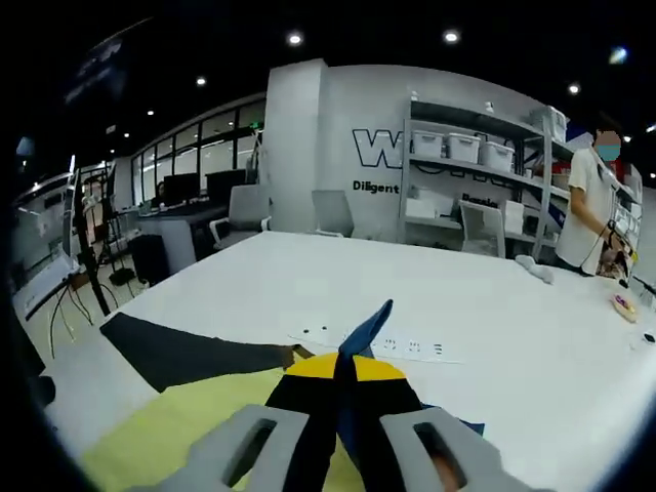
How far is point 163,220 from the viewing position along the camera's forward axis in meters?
1.615

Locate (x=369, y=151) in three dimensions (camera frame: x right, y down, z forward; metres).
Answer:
(0.329, -1.200, 2.244)

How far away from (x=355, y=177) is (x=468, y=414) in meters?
2.457

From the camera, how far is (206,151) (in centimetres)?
315.1

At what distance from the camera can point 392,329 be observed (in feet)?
1.209

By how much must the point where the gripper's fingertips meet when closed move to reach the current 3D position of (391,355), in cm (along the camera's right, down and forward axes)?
(6.7, 9.8, 18.0)

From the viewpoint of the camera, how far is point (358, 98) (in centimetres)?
205.0

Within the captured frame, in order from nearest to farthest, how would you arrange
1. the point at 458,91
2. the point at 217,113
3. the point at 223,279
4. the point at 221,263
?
the point at 223,279, the point at 221,263, the point at 458,91, the point at 217,113

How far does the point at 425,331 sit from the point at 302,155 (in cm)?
226.1

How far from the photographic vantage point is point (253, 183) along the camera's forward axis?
7.233 feet

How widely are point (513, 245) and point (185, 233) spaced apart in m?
3.492

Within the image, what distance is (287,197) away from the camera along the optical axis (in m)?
2.321

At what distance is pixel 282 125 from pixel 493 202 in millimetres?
2620

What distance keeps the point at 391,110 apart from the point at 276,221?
1878mm

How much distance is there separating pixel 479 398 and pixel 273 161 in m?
2.583

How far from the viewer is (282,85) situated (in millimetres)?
1936

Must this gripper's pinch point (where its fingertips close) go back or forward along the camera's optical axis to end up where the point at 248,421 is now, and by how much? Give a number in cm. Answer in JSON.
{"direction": "back", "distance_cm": 7.9}

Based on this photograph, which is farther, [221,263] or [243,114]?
[243,114]

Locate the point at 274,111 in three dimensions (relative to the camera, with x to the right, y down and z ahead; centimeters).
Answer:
(-78.7, -172.9, 206.4)

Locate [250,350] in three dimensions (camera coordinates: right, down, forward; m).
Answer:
(-0.142, 0.148, 0.300)

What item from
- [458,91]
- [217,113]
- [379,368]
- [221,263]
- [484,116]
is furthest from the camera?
[217,113]

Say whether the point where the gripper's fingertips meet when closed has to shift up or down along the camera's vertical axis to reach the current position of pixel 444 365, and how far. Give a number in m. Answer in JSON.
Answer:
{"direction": "down", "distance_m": 0.112}

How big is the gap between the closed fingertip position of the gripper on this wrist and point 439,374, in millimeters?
224

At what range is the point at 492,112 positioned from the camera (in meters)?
1.279

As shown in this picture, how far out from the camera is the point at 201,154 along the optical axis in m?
3.193

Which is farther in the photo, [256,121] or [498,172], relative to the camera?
[256,121]

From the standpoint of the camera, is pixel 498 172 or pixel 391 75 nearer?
pixel 498 172
